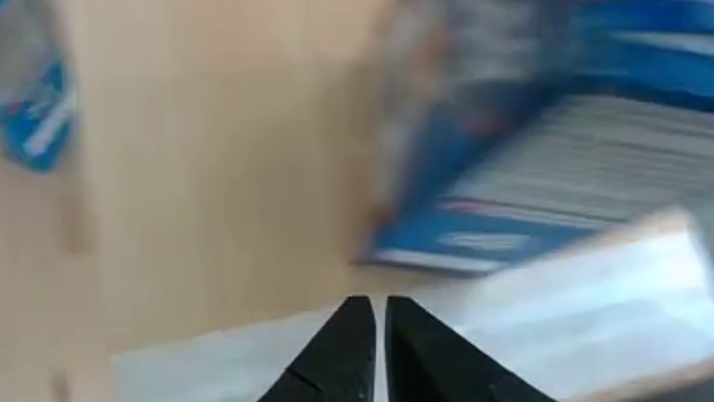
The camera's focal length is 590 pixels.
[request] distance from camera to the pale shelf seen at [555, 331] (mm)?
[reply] Maybe 187mm.
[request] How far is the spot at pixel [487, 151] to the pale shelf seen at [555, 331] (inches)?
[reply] Just about 4.1in.
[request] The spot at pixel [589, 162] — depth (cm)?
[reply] Roughly 10.4cm from the viewpoint.
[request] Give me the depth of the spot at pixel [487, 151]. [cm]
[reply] Somewhere near 10.4cm.
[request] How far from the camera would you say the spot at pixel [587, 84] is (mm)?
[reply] It's about 83mm away.
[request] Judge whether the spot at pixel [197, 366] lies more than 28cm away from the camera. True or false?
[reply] False
